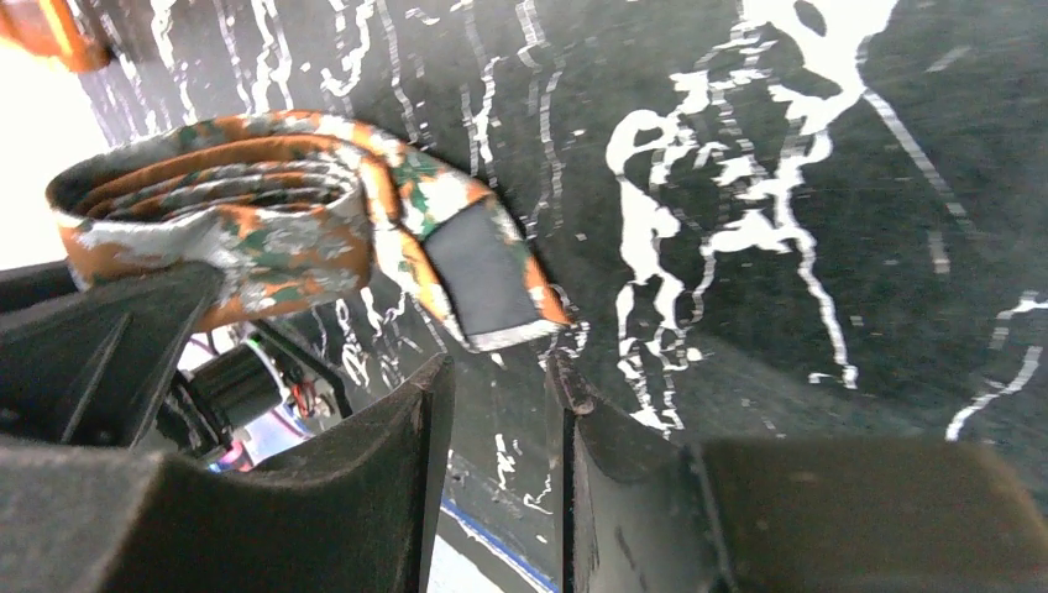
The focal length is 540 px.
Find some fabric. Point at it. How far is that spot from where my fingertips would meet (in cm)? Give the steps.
Where the fingertips would meet: pixel (496, 365), depth ≈ 14.9 cm
Fabric: pixel (289, 197), depth ≈ 22.2 cm
Forward = object depth - fingertip depth = 22.2 - 14.9 = 7.3 cm
Right of the fingertips ≈ -9.0 cm
Down from the fingertips ≈ -6.1 cm
Total distance = √(forward² + right² + down²) = √(7.3² + (-9.0)² + (-6.1)²) = 13.1 cm
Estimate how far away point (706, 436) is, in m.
0.179
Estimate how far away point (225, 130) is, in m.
0.216
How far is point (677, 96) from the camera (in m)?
0.132
